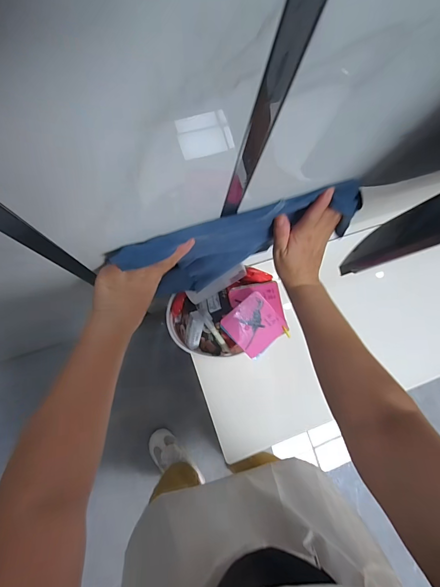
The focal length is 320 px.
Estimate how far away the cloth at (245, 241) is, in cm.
44.9
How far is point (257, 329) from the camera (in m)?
0.576
